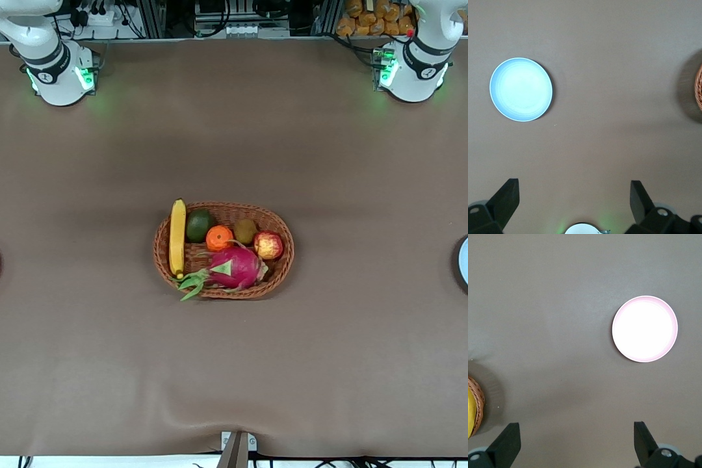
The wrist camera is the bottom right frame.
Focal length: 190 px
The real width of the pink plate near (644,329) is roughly 7.9 in.
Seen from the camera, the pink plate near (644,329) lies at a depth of 23.4 in.
